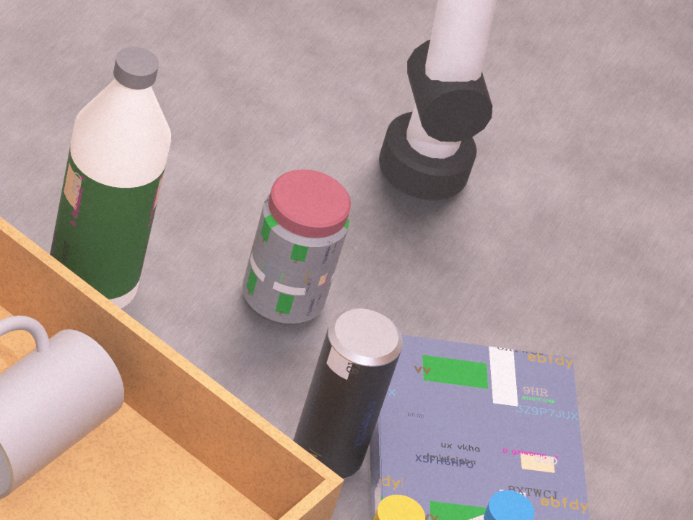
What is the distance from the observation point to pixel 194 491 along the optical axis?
176.9 centimetres

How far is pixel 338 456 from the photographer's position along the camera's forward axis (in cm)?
178.3

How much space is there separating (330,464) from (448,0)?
37.4 cm

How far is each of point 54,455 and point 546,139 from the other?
23.23 inches

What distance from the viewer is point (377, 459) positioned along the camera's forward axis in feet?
5.910

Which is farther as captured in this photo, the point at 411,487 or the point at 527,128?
the point at 527,128

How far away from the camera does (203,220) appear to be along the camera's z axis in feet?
6.438

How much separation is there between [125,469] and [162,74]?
42.6cm

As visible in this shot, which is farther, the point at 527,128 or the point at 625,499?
the point at 527,128

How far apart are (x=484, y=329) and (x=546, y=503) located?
196 mm

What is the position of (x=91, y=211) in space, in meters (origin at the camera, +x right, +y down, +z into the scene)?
(-0.183, -0.035, 1.797)

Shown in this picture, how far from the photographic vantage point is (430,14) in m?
2.200

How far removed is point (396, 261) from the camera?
1.977 metres

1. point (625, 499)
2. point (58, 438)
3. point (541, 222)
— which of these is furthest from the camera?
point (541, 222)

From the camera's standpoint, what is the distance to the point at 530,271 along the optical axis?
6.566 feet

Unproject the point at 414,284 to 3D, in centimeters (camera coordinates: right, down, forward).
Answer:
(5.3, 1.9, 196.4)

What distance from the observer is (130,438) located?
1.790m
